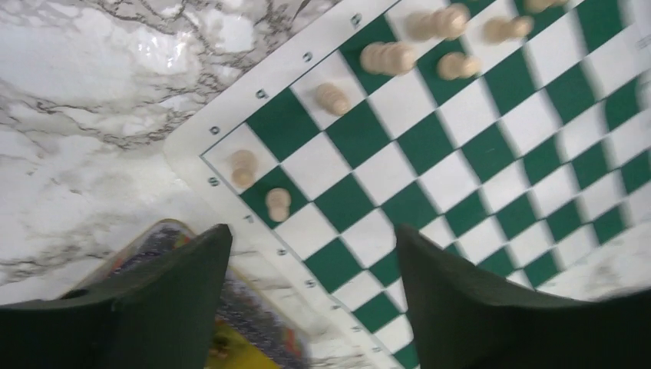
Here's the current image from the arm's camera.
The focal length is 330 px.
1. What's the spacing between the jaw tips and the pale pawn seen at <333, 100>, in mm? Just the number.
78
2. How far the fingers are from the board seen at <496, 157>, in mm? Just the number.
181
